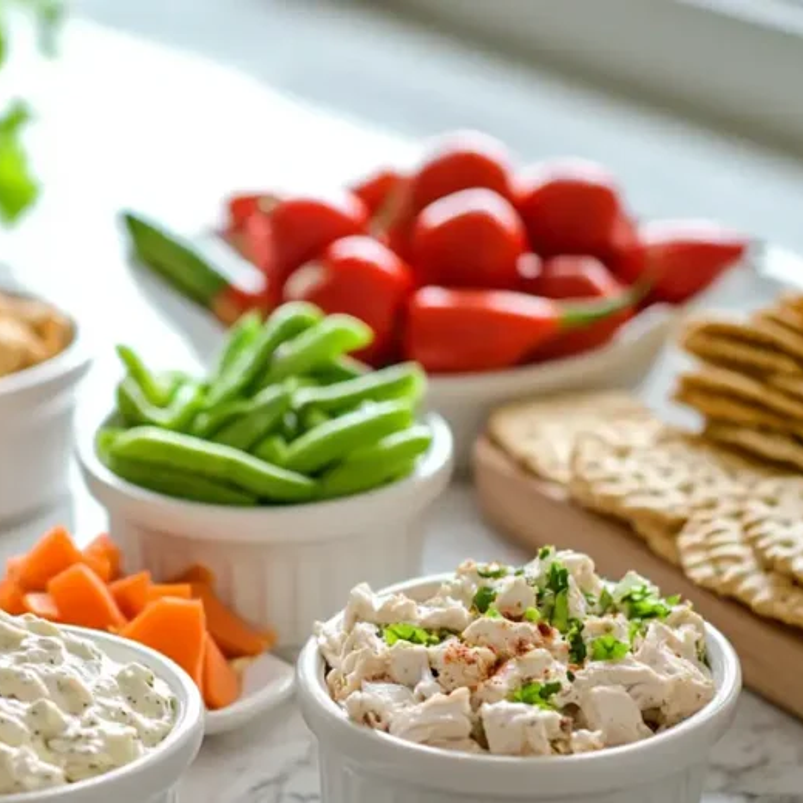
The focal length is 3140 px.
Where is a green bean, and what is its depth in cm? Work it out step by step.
Location: (212, 464)
Opposite edges: (116, 437), (315, 490)
Span in pixels = √((315 - 116)² + (490 - 437)²) = 206 px
True span ≈ 5.6 cm
Distance = focal length · true span / span in pixels = 3140 · 5.6 / 206 = 85.4 cm
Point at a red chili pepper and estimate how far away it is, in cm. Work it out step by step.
Location: (490, 325)
Opposite edges: (405, 337), (635, 300)
Span in pixels = √((635 - 405)² + (337 - 300)²) = 233 px
True span ≈ 7.2 cm
Distance = focal length · true span / span in pixels = 3140 · 7.2 / 233 = 97.0 cm
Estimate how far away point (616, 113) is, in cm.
118.6
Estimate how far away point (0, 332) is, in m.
0.944
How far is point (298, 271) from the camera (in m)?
1.010
